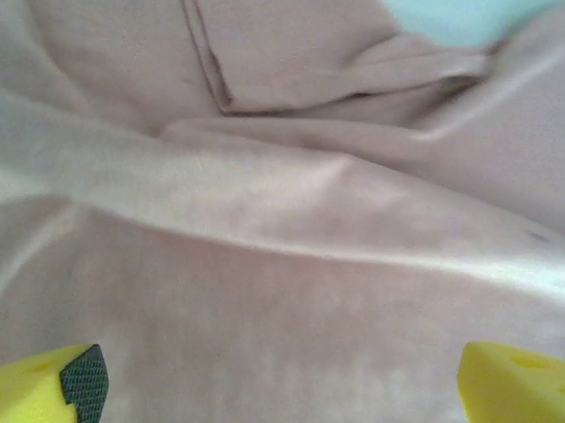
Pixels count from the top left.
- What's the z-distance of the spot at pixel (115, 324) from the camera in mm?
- About 148 mm
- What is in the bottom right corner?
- It is a yellow gripper finger.
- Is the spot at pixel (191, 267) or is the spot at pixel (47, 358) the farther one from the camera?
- The spot at pixel (191, 267)
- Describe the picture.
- A rumpled, dusty-pink piece of fabric fills most of the view, with a pale blue patch at the top right and two yellow gripper fingers at the bottom corners.
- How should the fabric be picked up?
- Pinch a raised fold gently.
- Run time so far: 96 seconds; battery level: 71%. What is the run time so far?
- 96 seconds
